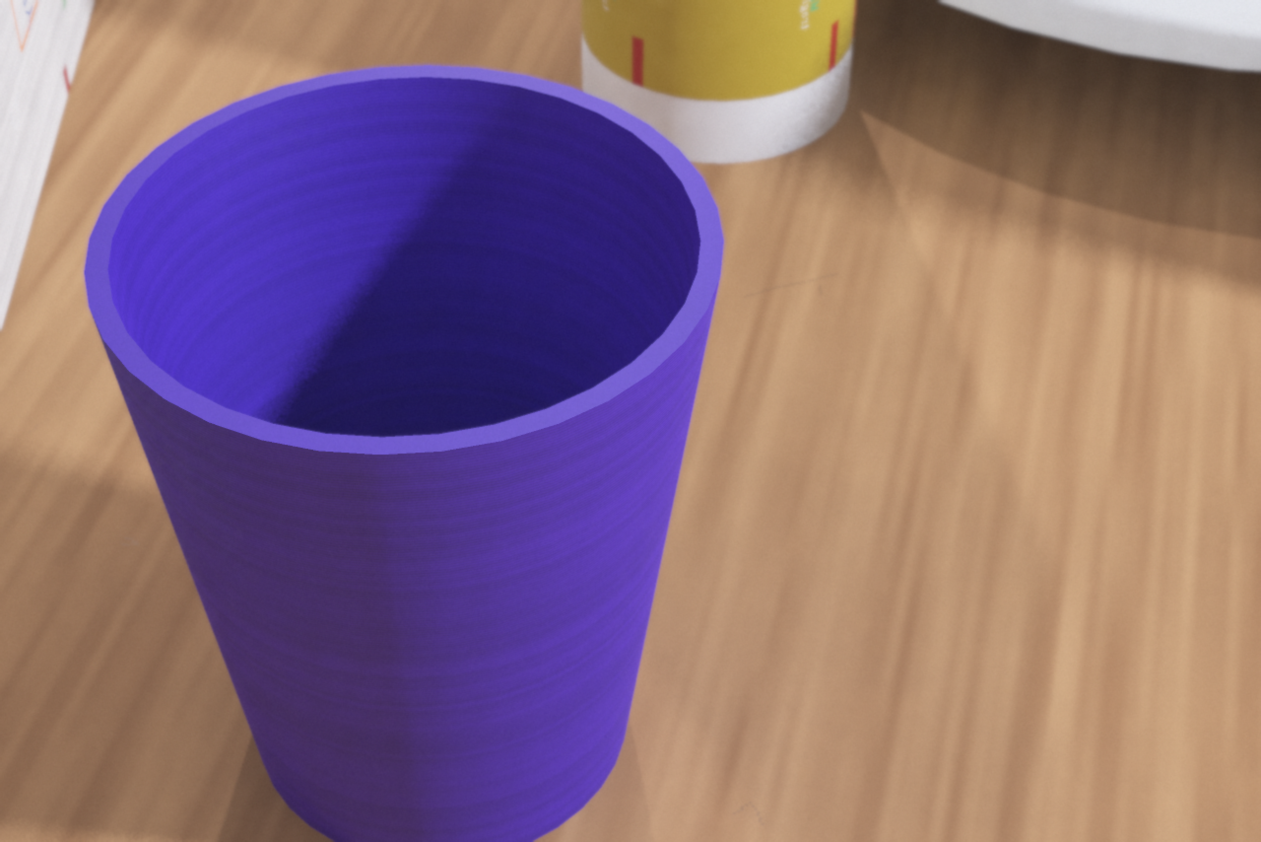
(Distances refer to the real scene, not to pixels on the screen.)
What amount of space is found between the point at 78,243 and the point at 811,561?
0.163 meters

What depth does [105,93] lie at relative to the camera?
1.579 feet

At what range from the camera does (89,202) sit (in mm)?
452

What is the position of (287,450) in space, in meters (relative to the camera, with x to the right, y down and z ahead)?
(-0.040, 0.003, 0.263)

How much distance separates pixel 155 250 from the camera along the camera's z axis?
305 millimetres

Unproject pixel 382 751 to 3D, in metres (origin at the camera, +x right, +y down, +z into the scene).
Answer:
(-0.034, 0.045, 0.309)

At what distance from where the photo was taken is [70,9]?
48.3 cm

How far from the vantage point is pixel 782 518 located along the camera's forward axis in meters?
0.386

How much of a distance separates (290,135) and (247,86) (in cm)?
17.1

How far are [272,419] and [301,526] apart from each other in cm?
6.7

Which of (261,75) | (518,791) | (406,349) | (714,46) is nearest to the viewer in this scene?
(518,791)

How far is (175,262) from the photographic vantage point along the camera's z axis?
310 millimetres

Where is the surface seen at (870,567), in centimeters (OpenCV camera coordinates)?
(4.0, 2.4, 37.7)

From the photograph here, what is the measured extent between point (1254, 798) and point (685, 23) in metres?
0.187

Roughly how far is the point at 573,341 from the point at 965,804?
91mm

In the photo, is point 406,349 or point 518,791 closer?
point 518,791

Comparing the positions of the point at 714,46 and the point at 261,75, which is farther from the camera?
the point at 261,75

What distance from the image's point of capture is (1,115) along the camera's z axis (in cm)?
42.4

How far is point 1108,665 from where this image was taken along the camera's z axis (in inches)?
14.21

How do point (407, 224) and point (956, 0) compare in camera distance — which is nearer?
point (407, 224)

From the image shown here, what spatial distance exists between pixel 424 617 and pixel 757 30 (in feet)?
0.635

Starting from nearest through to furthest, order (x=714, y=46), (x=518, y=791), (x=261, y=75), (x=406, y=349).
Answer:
(x=518, y=791), (x=406, y=349), (x=714, y=46), (x=261, y=75)

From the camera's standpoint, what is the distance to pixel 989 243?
1.455ft
